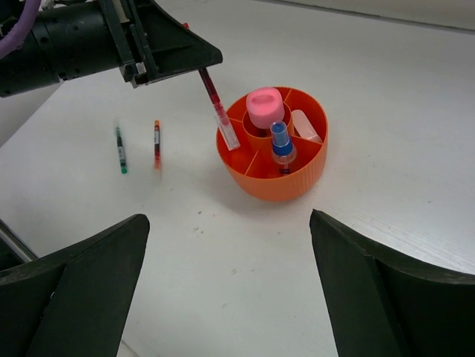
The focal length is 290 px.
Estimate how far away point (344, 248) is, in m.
0.101
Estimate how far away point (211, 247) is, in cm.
43.1
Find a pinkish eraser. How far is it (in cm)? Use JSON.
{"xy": [264, 103], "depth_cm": 32.9}
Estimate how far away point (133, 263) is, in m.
0.128
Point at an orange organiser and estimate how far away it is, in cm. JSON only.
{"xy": [257, 176], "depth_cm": 38.4}
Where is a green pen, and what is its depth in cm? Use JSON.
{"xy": [121, 149], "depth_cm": 55.9}
